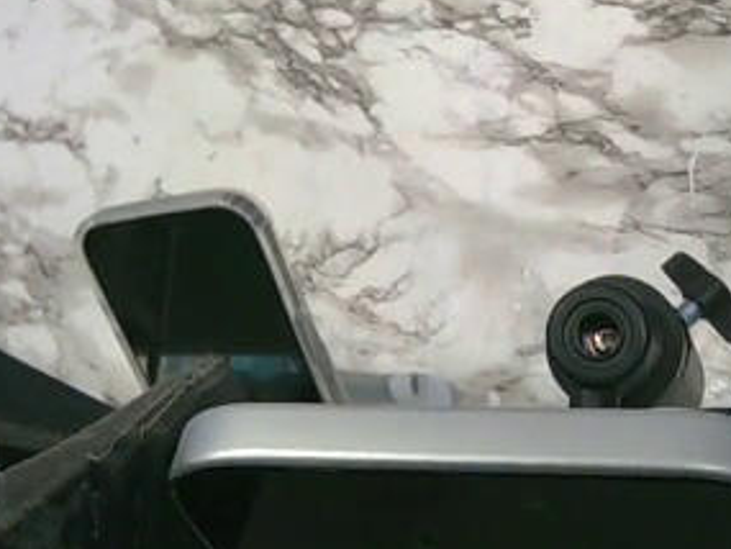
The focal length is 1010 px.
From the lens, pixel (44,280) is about 60.2 centimetres away.
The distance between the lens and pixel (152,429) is 12.0 centimetres.
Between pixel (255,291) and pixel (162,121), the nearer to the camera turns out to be pixel (255,291).
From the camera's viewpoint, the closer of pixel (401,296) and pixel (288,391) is pixel (288,391).
